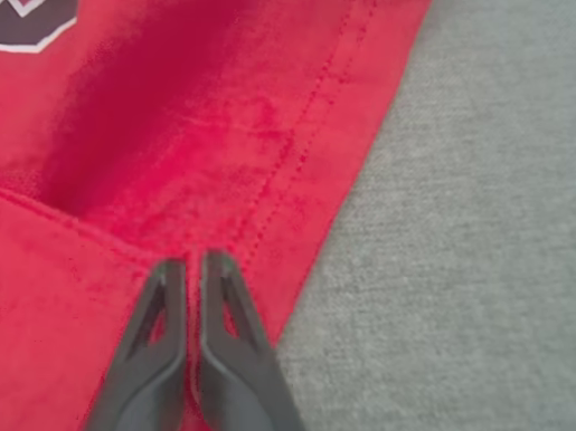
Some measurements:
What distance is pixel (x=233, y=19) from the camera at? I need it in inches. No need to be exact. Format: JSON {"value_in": 5}
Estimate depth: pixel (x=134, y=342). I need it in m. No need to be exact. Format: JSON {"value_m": 0.08}
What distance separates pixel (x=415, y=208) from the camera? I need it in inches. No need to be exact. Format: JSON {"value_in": 5}
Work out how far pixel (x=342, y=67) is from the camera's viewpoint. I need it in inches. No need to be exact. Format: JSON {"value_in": 5}
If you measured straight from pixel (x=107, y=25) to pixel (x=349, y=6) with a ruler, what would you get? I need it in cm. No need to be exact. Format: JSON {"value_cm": 6}
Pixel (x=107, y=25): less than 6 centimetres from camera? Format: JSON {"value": false}
